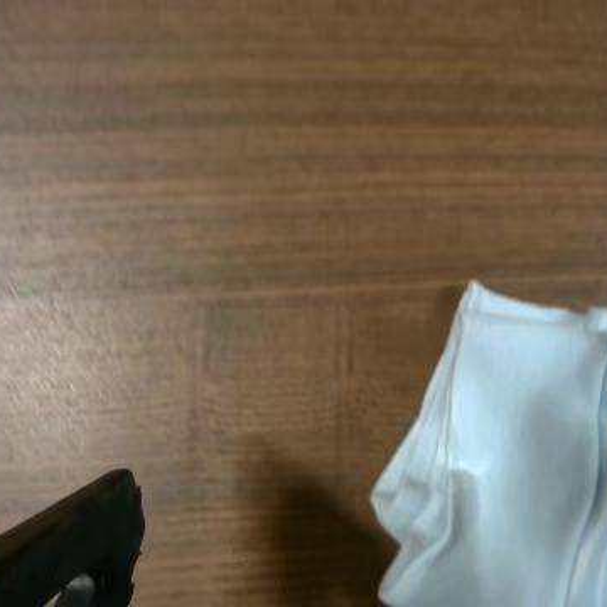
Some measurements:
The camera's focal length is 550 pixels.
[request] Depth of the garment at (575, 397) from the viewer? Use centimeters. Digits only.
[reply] 13.7
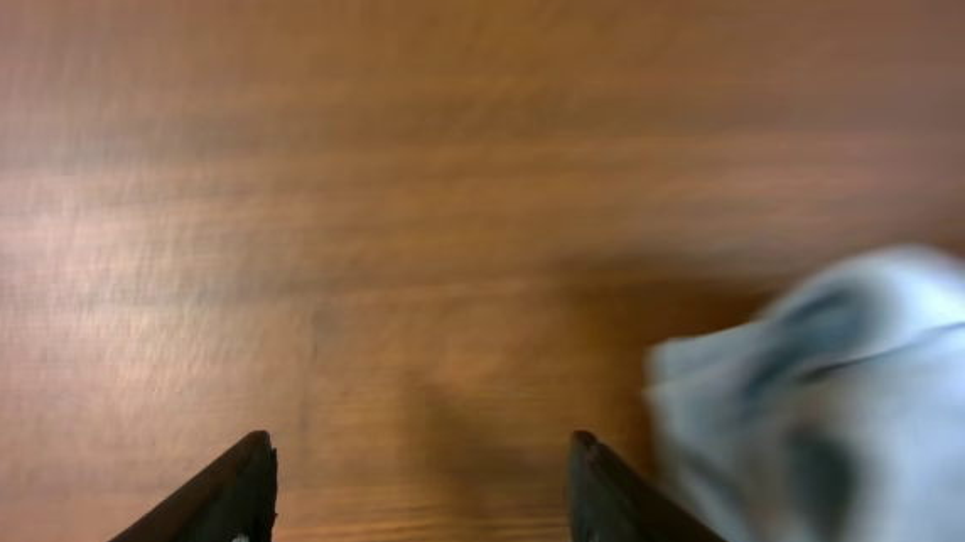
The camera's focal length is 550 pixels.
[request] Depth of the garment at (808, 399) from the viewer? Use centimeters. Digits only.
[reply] 16.2
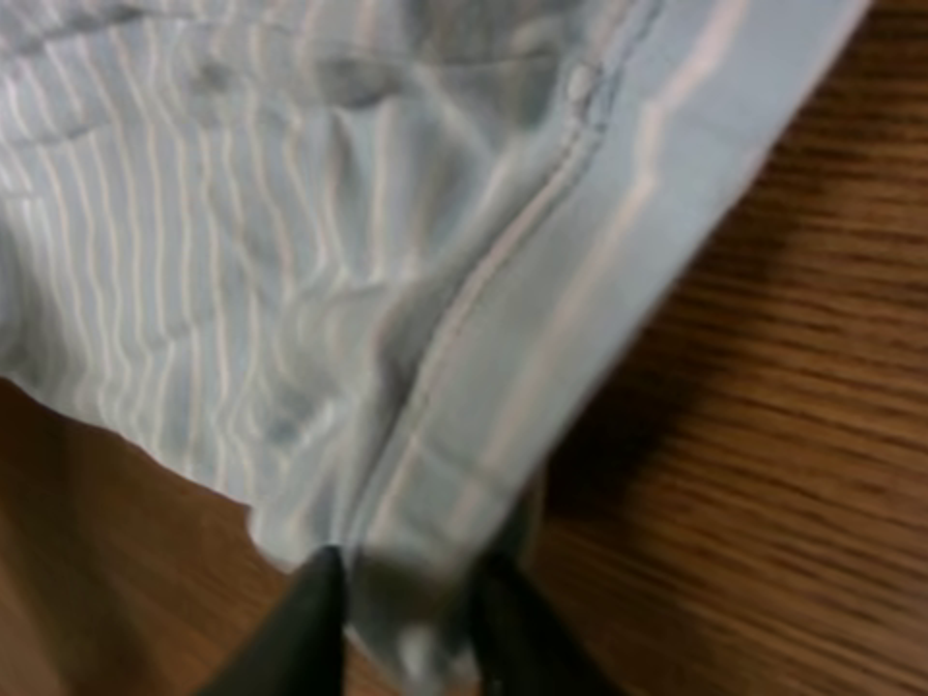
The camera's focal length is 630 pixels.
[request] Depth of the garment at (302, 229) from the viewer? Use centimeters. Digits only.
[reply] 11.3
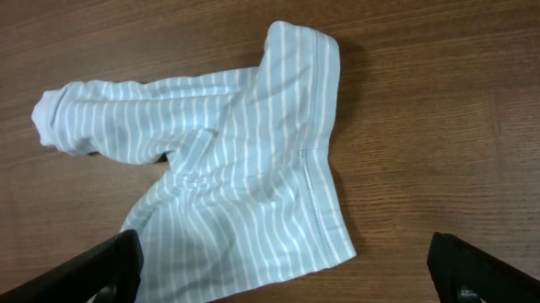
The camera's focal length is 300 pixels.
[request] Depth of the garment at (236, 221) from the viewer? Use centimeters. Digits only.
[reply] 24.8
